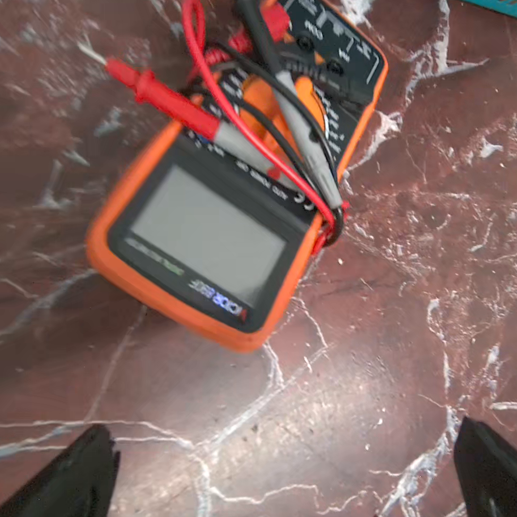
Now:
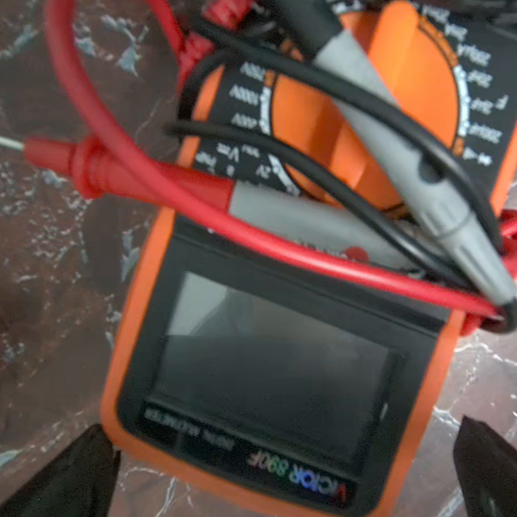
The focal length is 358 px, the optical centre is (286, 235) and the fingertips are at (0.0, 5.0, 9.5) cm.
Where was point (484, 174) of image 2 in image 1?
[333, 159]
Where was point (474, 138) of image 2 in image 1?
[329, 145]
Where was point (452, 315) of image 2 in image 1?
[310, 232]
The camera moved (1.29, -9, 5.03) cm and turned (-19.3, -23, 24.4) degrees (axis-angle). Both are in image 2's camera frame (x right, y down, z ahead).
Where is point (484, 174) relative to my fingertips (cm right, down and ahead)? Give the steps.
Match in image 1: (333, 159)
Lens distortion: small
With the camera's turn undone = (333, 159) rotated by (19.3, 23, -24.4) degrees = (434, -56)
Shift in y = -56 - 174 = -230 px
Pixels from centre = -56 - 235 = -291 px
Depth = (focal length * move down - pixels from centre * move ahead) / shift = (358 * (-9) - (-291) * 5.03) / (-230) = (-3222 - (-1463.73)) / (-230) = -1758.27 / (-230) = 7.6 cm
Right of the camera = (x - centre x) * depth / focal length = (484 - 286) * 7.6 / 358 = 4.2 cm
Down from the camera = (y - centre y) * depth / focal length = (174 - 235) * 7.6 / 358 = -1.3 cm
From the fingertips = (right, down, depth) - fingertips = (4.2, -1.3, 7.6) - (0.0, 5.0, 9.5) = (4.2, -6.3, -1.9) cm
Between the fingers? no
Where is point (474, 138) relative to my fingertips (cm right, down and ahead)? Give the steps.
Match in image 1: (329, 145)
Lens distortion: small
With the camera's turn undone = (329, 145) rotated by (19.3, 23, -24.4) degrees = (422, -72)
Shift in y = -72 - 138 = -210 px
Pixels from centre = -72 - 235 = -307 px
Depth = (focal length * move down - pixels from centre * move ahead) / shift = (358 * (-9) - (-307) * 5.03) / (-210) = (-3222 - (-1544.21)) / (-210) = -1677.79 / (-210) = 8.0 cm
Right of the camera ~ 4.2 cm
Down from the camera ~ -2.0 cm
From the fingertips = (right, down, depth) - fingertips = (4.2, -2.0, 8.0) - (0.0, 5.0, 9.5) = (4.2, -7.0, -1.5) cm
Between the fingers? no
